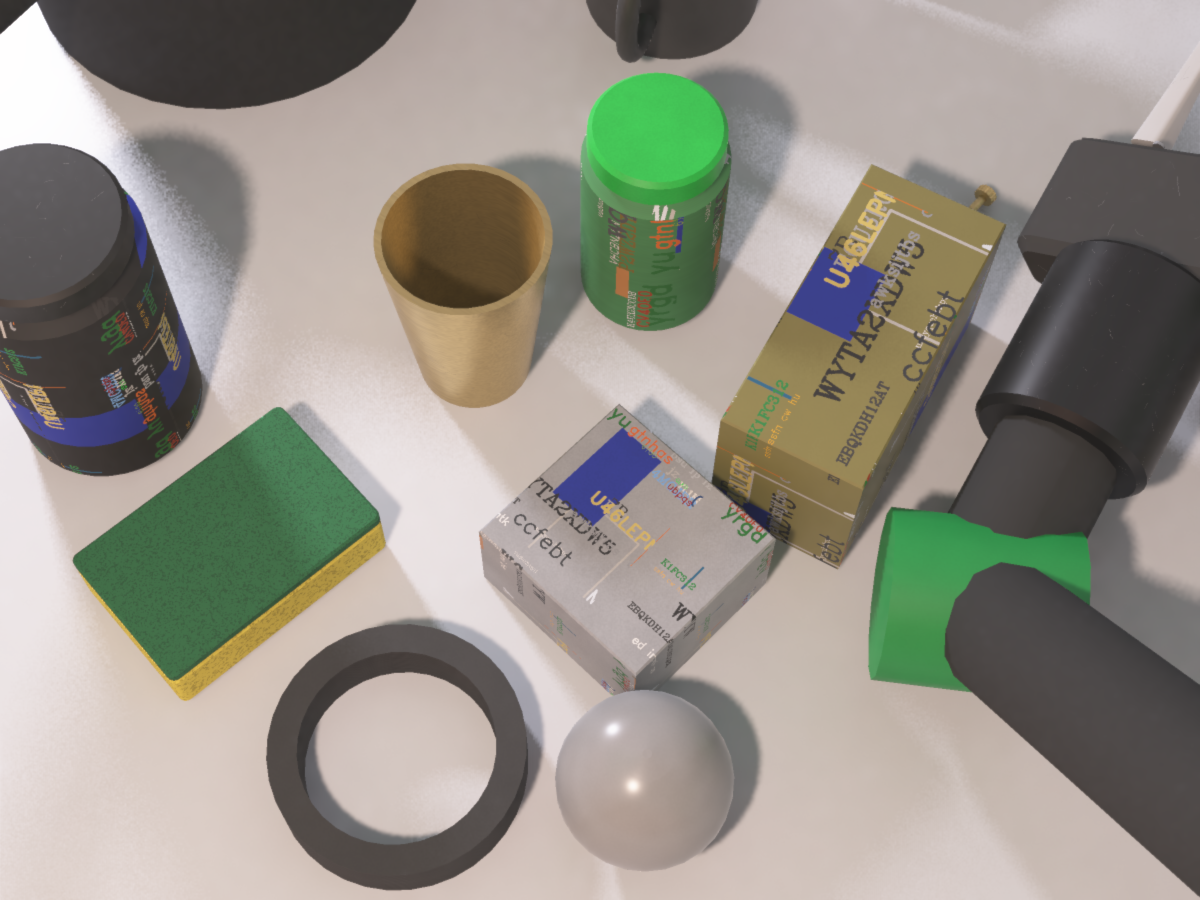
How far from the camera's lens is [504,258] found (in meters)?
0.791

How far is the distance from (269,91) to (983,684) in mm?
434

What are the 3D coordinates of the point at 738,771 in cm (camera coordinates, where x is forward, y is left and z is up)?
(74.2, -5.4, -12.6)

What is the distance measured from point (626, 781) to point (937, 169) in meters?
0.346

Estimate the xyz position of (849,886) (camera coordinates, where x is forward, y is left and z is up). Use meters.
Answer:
(0.723, -0.095, -0.167)

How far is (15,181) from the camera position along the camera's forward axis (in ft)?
2.272

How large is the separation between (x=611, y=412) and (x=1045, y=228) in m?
0.193

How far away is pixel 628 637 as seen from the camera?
0.716m

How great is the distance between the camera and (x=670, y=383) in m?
0.818

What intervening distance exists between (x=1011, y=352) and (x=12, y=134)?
0.465 meters

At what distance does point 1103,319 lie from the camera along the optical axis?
2.345 ft

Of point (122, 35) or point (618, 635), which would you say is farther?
point (122, 35)

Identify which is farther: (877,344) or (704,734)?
(877,344)

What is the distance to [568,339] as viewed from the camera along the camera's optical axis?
827 millimetres

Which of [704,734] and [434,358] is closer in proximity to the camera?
[704,734]

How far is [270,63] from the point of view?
2.807ft

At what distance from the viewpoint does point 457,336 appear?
740 mm
